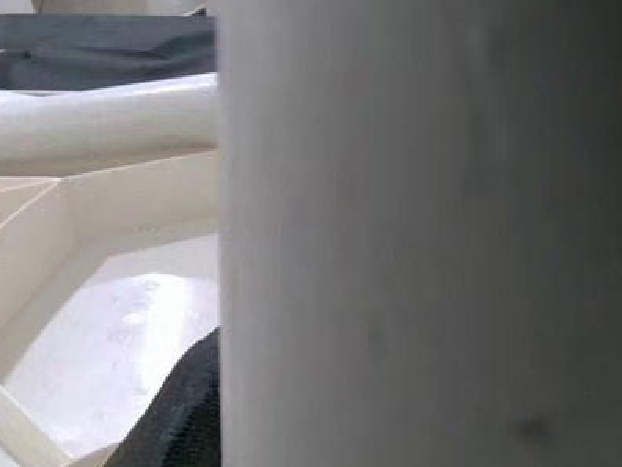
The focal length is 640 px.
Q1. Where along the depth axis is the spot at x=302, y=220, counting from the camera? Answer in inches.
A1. Maybe 2.0 inches.

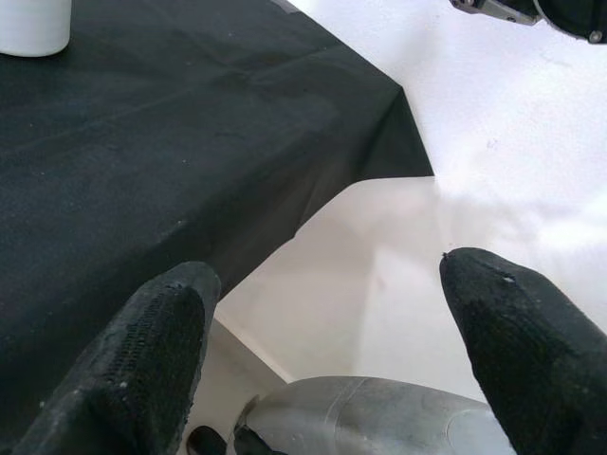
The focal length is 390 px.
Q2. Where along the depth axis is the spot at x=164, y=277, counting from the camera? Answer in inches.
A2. Maybe 3.4 inches.

